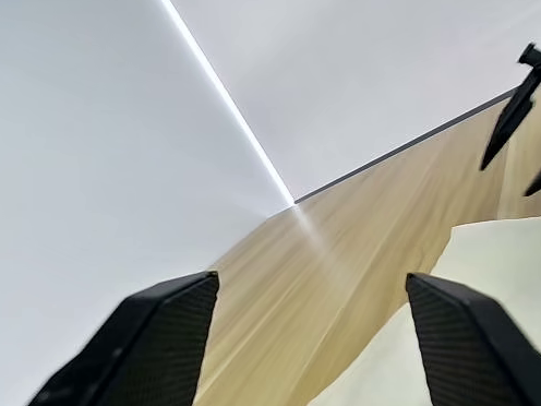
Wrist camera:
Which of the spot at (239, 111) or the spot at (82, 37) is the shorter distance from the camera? the spot at (82, 37)
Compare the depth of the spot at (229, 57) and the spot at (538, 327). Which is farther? the spot at (229, 57)
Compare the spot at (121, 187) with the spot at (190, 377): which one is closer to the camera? the spot at (190, 377)
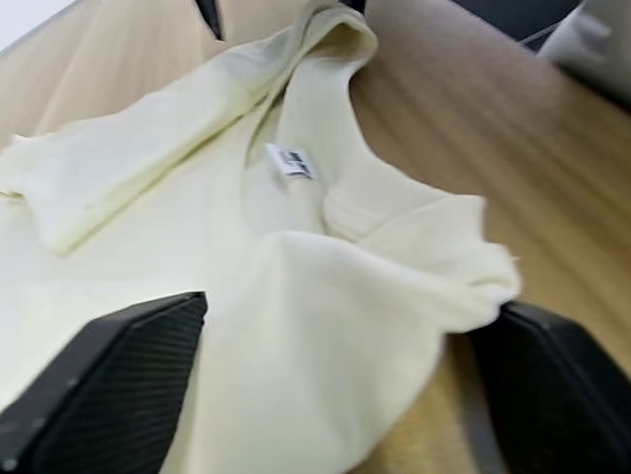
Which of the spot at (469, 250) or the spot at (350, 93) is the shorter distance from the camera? the spot at (469, 250)
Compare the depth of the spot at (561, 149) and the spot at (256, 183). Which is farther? the spot at (256, 183)
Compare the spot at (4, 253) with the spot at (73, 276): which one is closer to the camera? the spot at (73, 276)
